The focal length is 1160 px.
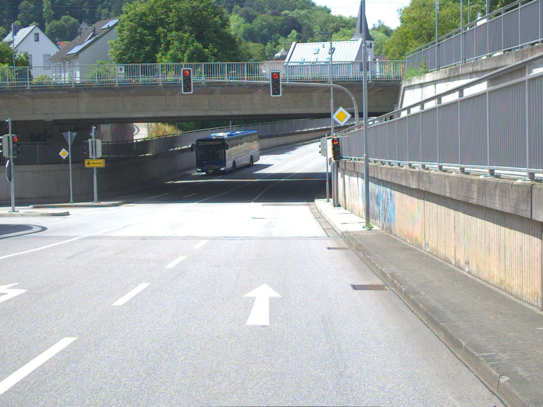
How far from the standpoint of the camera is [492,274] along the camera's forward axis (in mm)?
15001

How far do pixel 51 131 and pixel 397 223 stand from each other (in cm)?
5035

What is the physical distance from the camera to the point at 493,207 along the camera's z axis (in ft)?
46.5

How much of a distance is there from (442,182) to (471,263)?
7.94 feet

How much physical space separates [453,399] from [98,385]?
2.60 meters

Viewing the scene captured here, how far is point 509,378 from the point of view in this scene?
317 inches

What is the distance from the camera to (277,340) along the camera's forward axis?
36.0 ft

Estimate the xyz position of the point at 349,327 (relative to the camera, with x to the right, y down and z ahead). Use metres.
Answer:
(0.80, 1.26, 11.91)

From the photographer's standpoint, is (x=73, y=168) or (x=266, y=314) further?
(x=73, y=168)

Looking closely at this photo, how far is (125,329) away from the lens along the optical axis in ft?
38.7

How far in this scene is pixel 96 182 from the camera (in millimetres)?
72702

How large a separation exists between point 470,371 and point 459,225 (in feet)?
29.8

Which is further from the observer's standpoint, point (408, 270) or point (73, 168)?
point (73, 168)

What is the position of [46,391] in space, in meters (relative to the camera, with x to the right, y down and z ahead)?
(-1.58, 1.31, 8.19)

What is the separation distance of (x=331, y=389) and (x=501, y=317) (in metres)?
3.52

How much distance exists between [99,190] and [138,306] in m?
60.1

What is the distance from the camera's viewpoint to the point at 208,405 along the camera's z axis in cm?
781

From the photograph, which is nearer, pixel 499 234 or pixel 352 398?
pixel 352 398

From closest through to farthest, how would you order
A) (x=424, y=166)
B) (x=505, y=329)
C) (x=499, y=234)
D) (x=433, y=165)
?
(x=505, y=329) → (x=499, y=234) → (x=433, y=165) → (x=424, y=166)

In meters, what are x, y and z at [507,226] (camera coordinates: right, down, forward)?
(2.82, 0.28, 13.85)

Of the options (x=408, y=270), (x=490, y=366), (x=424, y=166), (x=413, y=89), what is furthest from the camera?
(x=413, y=89)

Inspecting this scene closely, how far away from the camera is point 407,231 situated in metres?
26.7

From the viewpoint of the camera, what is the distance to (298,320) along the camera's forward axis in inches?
495
